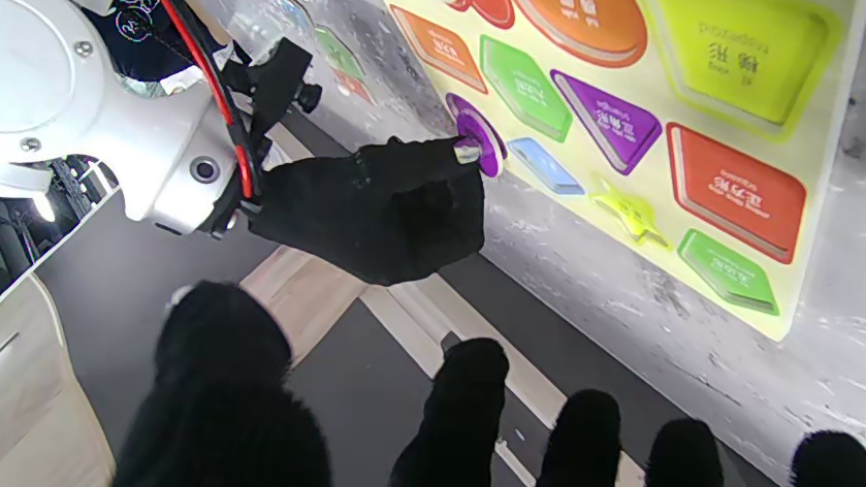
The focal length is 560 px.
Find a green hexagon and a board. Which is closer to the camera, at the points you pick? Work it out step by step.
Green hexagon: pixel (521, 84), depth: about 23.0 cm
Board: pixel (654, 73), depth: about 16.7 cm
Depths: 16.7 < 23.0
Closer to the camera: board
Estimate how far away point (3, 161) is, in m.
0.239
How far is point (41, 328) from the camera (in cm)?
93.4
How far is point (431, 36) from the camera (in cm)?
25.7
